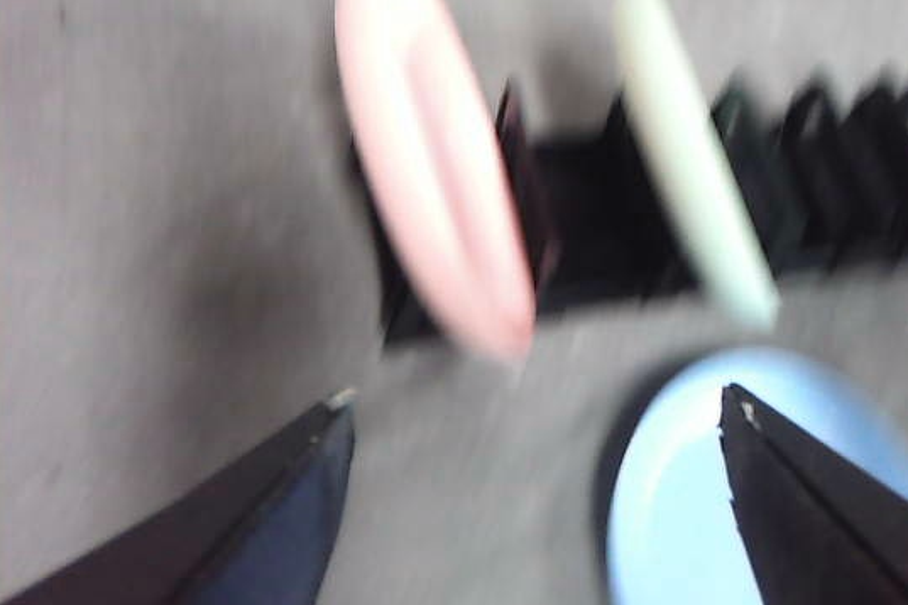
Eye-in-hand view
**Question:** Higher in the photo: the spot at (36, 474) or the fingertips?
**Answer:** the fingertips

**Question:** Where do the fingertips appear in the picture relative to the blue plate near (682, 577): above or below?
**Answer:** above

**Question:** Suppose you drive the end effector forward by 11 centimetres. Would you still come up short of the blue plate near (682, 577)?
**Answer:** yes

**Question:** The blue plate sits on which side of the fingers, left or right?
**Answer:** right

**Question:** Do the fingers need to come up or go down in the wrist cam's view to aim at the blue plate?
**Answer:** down

